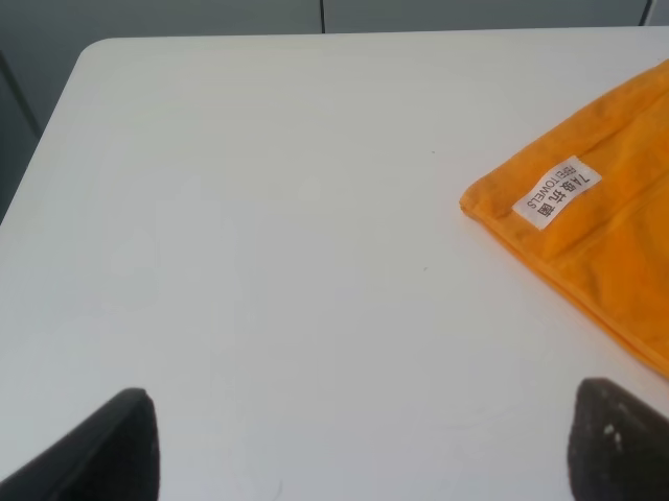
distance from camera to the surface at (602, 185)?
around 0.487 meters
Any towel in view?
yes
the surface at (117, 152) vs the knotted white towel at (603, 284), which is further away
not in view
Need depth of the surface at (106, 418) from the camera.
around 0.096 meters
